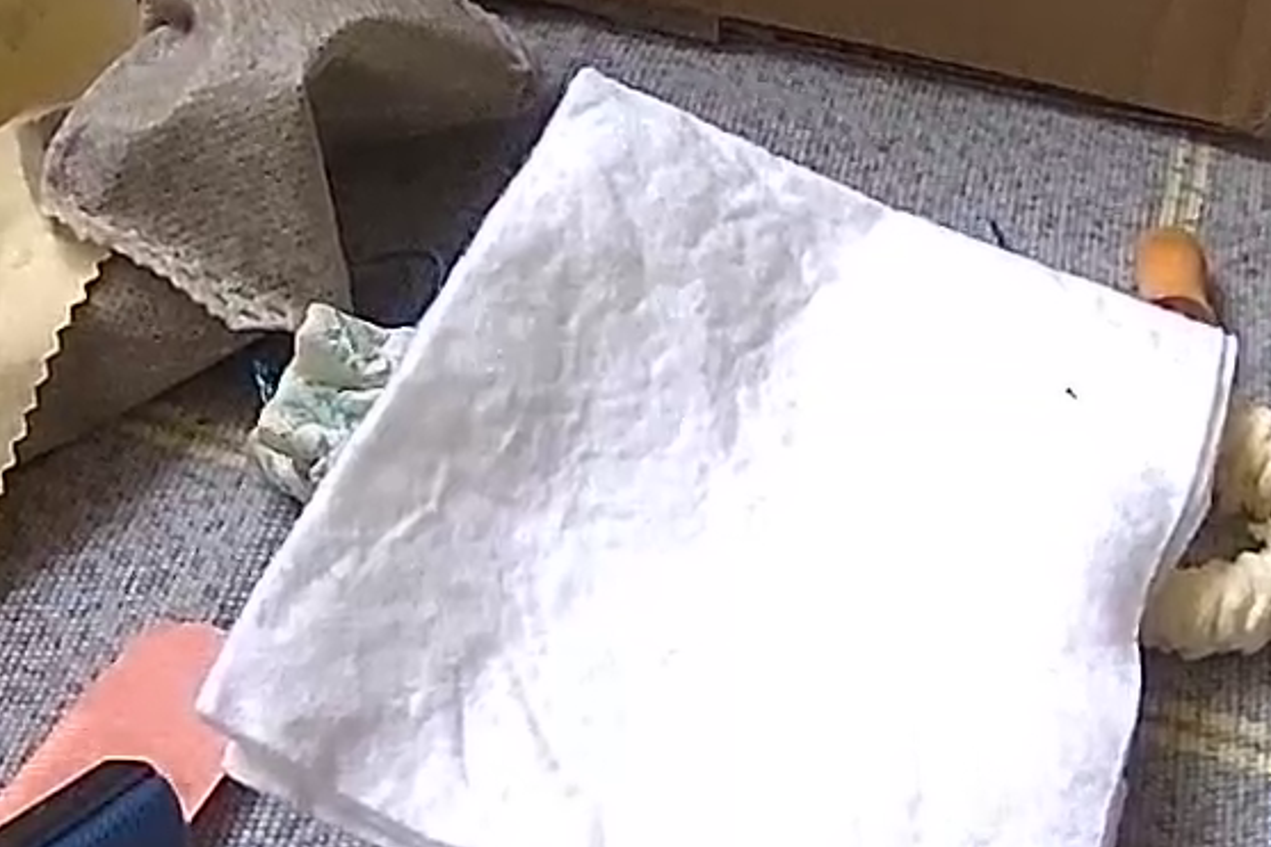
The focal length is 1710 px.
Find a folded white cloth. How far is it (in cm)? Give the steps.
Position in the image: (751, 519)
Endpoints: (373, 413), (1136, 729)
Size in pixels = √((1136 - 373)² + (729 - 413)²) = 826 px
Real size ≈ 9.1 cm
Distance from the camera = focal length × real size / size in pixels = 1710 × 9.1 / 826 = 18.8 cm
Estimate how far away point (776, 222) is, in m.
0.222
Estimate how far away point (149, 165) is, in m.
0.211
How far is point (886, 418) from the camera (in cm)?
20.8
